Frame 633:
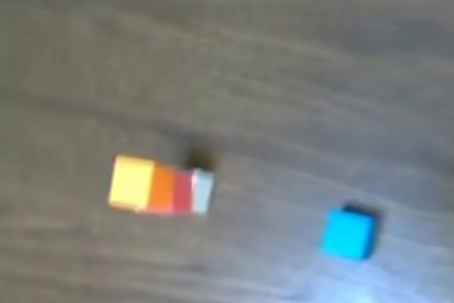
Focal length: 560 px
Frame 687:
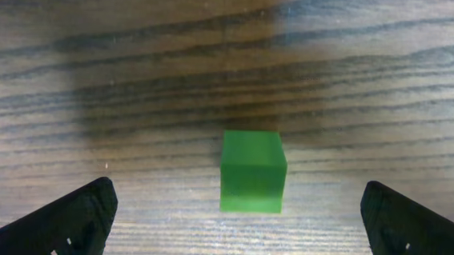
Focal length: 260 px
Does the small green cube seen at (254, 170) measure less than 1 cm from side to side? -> No
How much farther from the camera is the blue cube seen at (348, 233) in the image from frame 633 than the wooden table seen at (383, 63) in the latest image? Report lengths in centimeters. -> 22.2 cm
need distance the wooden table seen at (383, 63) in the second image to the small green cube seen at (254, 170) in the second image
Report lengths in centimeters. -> 7.1 cm
